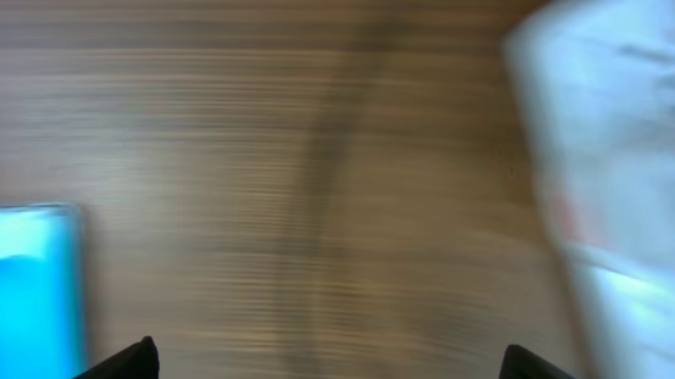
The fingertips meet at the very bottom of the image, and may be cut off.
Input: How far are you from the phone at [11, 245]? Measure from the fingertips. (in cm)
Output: 19.5 cm
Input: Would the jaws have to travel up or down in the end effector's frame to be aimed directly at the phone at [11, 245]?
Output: down
